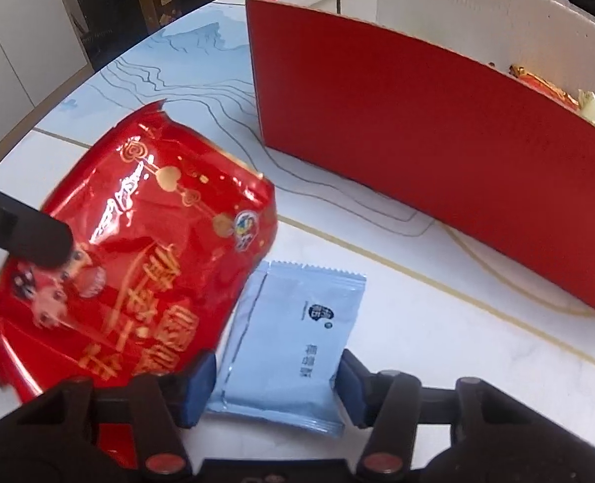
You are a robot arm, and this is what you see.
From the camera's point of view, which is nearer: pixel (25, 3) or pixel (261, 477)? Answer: Pixel (261, 477)
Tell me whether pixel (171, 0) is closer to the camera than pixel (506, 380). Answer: No
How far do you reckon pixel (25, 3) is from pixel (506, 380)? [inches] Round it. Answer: 84 inches
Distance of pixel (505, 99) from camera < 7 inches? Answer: Yes
